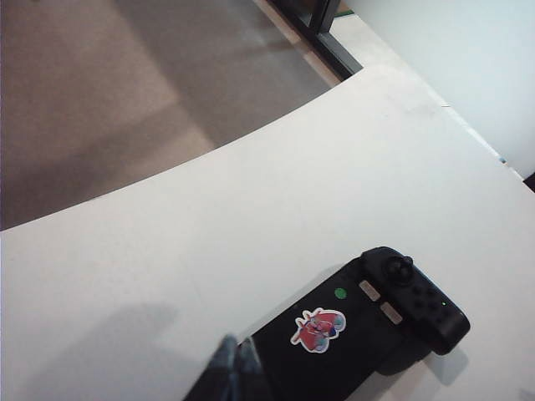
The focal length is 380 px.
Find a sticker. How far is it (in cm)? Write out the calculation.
Location: (318, 328)
Edges: (312, 352), (324, 309)
Span in pixels = sqrt((324 - 312)^2 + (352 - 309)^2) = 45 px
Actual span: about 3.6 cm
Distance = focal length * actual span / span in pixels = 380 * 3.6 / 45 = 30.4 cm
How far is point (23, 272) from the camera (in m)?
0.298
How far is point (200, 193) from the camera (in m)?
0.380
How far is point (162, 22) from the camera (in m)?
1.407
